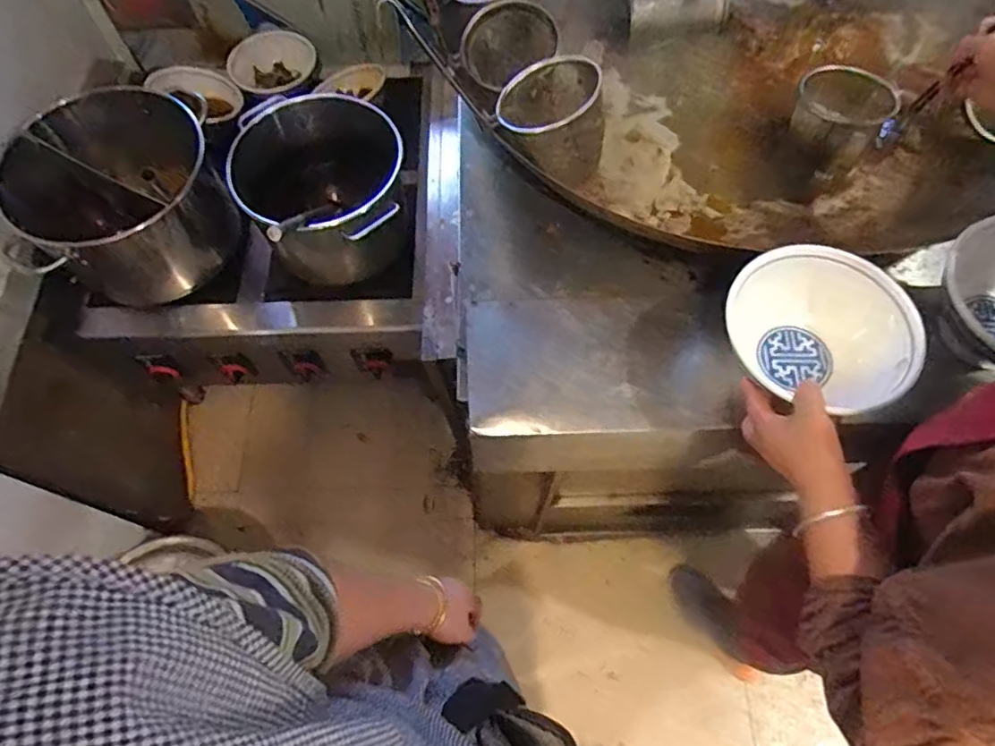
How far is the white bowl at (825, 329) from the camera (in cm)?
66.7
